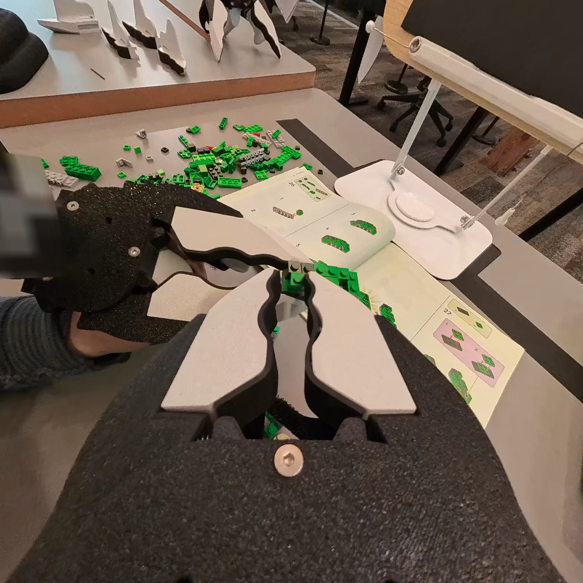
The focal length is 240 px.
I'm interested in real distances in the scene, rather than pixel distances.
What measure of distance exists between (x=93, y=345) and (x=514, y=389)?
384 mm

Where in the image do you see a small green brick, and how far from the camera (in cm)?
(294, 281), 14.1 cm

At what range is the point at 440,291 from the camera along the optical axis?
30.9cm

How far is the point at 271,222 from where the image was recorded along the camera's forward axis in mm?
323

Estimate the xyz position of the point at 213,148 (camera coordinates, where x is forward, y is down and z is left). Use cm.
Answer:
(37.2, -21.7, 12.0)

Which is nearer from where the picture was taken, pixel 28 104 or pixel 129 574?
pixel 129 574

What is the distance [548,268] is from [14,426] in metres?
0.64

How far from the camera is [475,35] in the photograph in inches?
9.21

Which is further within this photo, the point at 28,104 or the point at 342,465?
the point at 28,104

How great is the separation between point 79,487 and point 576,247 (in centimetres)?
245.4

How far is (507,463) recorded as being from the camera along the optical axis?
0.22m

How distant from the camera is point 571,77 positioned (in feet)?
0.67

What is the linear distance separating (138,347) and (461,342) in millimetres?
317

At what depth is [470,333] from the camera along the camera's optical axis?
28.3 cm

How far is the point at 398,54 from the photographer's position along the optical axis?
287 millimetres

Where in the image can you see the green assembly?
[337, 276]

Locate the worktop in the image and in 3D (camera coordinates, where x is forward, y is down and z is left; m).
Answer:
[42, 446], at (0.175, 0.111, 0.178)

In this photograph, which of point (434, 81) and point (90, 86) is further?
point (90, 86)

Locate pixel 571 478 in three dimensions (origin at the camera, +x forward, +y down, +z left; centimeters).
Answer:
(22.1, 16.9, -25.4)

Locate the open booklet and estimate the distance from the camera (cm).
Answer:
(356, 233), 30.1 cm

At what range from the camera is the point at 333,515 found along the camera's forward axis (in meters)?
0.04
